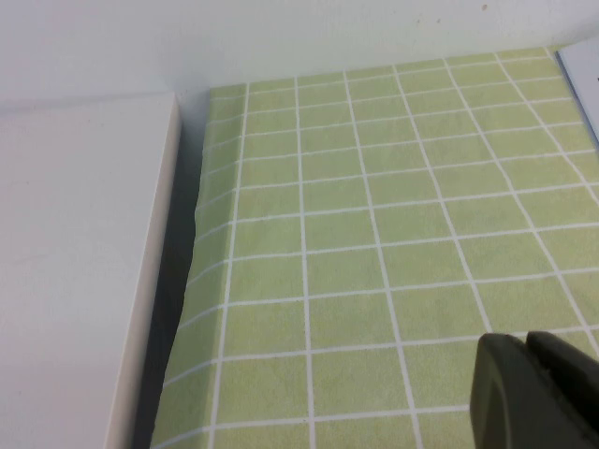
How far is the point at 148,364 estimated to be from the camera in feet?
1.221

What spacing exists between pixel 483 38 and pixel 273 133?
0.247 meters

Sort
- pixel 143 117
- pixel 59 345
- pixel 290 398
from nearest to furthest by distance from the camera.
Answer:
pixel 290 398 → pixel 59 345 → pixel 143 117

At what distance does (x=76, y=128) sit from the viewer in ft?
1.835

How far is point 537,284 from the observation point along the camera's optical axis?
0.336 meters

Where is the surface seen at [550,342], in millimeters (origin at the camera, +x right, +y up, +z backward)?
(47, -20, -105)

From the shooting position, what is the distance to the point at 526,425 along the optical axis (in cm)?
7.7

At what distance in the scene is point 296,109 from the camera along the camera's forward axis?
0.538 meters

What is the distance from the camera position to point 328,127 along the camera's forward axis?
50.6cm

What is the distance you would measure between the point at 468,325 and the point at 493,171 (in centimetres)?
15.7

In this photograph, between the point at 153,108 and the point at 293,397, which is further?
the point at 153,108

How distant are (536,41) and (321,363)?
0.450m

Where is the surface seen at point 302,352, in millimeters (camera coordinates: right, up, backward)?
(4, -67, -314)

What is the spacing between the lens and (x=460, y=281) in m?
0.345

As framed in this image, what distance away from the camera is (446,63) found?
58.1 cm

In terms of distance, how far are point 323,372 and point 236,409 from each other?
0.162 feet

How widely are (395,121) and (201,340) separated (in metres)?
0.275

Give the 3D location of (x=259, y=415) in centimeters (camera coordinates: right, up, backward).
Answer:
(-1.8, -9.3, -28.6)

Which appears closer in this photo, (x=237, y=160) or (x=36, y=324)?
(x=36, y=324)

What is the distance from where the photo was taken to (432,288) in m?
0.342

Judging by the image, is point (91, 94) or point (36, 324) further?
point (91, 94)

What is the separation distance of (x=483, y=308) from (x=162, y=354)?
0.697 ft

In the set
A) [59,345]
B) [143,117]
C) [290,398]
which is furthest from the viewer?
[143,117]
